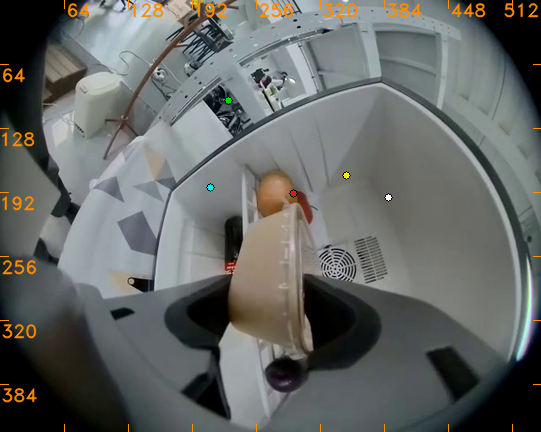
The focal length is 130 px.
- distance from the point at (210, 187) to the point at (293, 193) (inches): 6.5
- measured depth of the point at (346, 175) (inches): 9.5
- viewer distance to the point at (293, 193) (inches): 7.2
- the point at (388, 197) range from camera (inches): 7.9
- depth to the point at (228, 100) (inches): 35.6
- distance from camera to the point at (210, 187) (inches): 9.3
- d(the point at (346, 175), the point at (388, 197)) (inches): 3.9
